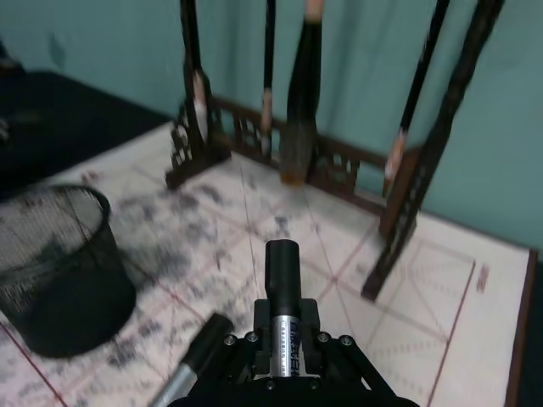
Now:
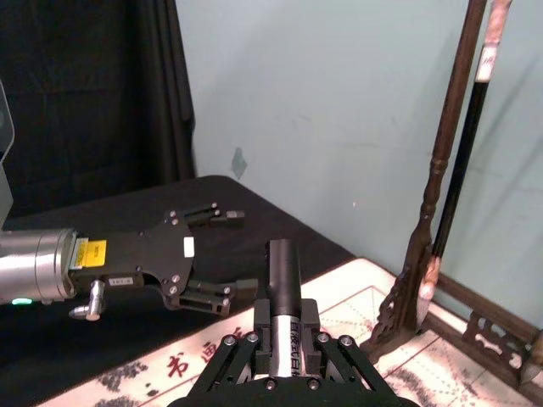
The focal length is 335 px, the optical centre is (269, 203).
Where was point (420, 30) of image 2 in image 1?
out of view
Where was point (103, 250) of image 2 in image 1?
out of view
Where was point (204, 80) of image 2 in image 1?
out of view
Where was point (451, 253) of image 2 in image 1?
[244, 93]
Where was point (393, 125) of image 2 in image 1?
out of view
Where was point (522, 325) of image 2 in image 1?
[258, 113]
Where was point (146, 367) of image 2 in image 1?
out of view
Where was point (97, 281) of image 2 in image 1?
out of view
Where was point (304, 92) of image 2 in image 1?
out of view
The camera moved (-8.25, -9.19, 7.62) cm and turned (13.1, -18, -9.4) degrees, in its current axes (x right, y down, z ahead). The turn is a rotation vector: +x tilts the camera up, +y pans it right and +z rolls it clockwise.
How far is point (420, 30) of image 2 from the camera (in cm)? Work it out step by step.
Same point in image 1: out of view, so can't triangulate
Depth ≈ 34.8 cm
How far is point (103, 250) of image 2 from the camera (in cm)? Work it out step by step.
Same point in image 1: out of view, so can't triangulate
Depth ≈ 26.9 cm
